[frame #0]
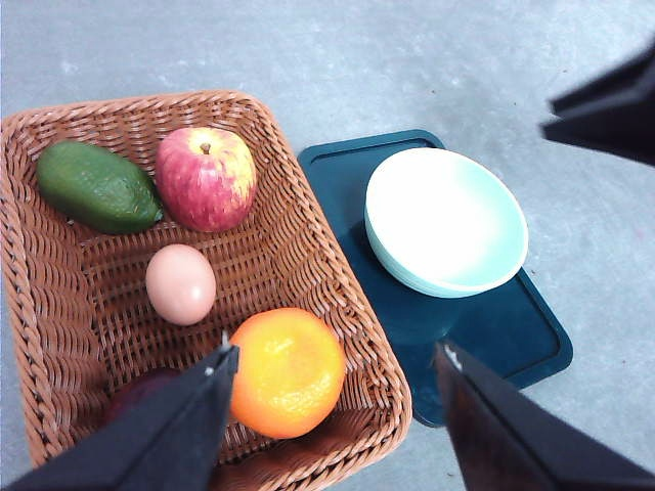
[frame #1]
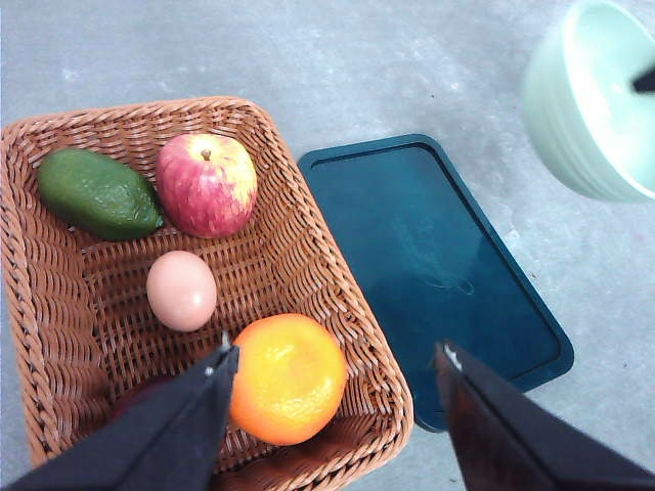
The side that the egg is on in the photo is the left.
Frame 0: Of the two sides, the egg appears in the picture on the left.
